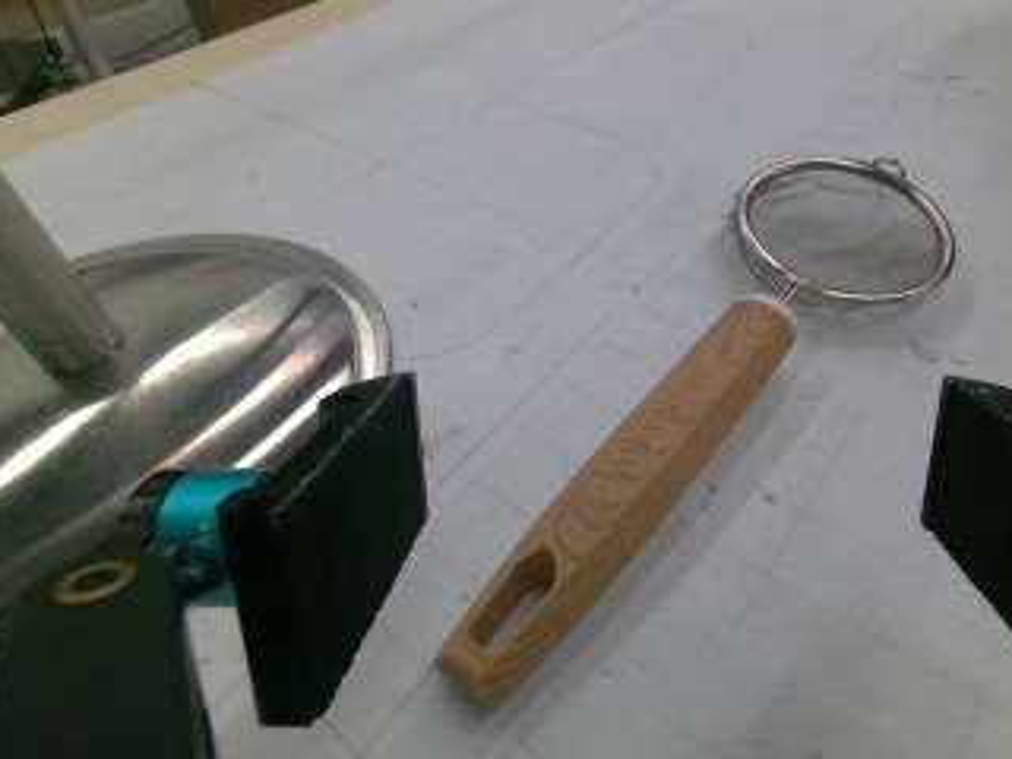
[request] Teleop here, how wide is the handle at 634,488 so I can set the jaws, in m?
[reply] 0.022 meters
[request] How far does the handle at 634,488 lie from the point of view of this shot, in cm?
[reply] 15.0 centimeters
